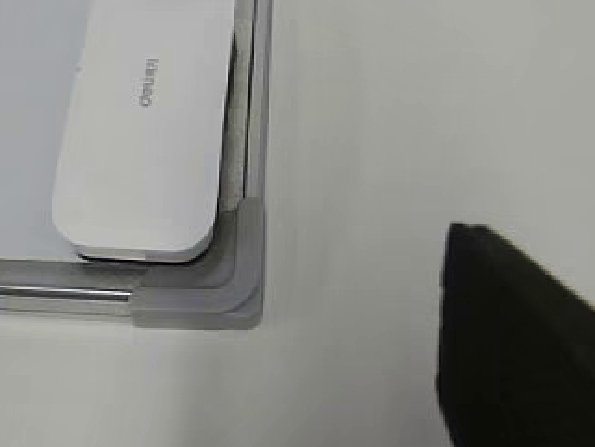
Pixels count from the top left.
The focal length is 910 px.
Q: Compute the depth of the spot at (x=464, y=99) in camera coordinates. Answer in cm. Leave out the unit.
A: 39.9
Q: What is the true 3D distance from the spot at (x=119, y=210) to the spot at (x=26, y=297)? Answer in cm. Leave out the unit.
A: 5.0
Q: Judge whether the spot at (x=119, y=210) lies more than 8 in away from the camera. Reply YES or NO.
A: YES.
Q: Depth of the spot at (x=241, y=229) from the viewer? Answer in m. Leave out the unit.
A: 0.356
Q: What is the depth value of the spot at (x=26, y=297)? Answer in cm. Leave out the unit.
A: 34.7
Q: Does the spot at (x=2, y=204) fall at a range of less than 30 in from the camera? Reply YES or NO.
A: YES.
